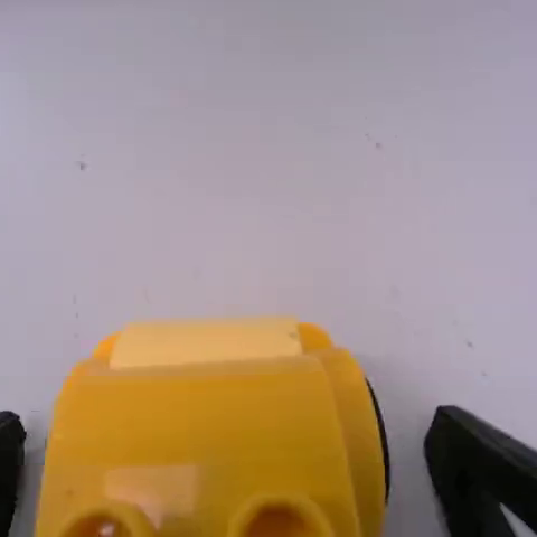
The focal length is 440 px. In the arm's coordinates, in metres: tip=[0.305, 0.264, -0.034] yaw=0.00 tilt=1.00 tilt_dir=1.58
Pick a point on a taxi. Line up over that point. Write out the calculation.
Taxi: at (201, 431)
Going straight down, the gripper lands at: (228, 434)
Error right in the image ~ -0.003 m
Error up in the image ~ -0.006 m
Image right, in the arm's axes = (cos(yaw), sin(yaw)) = (cos(0.00), sin(0.00)) = (1.000, 0.000)
Image up, in the arm's axes = (-sin(yaw), cos(yaw)) = (0.000, 1.000)
Move = error right * image right + error up * image up = -0.003 * (1.000, 0.000) + (-0.006) * (0.000, 1.000) = (-0.003, -0.006) m
Goal = tip + move = (0.305, 0.264) + (-0.003, -0.006) = (0.302, 0.258) m
Length of the move = sqrt((-0.003)**2 + (-0.006)**2) = 0.007 m
Already lined up (within 0.02 m)? 0.007 < 0.02, so yes
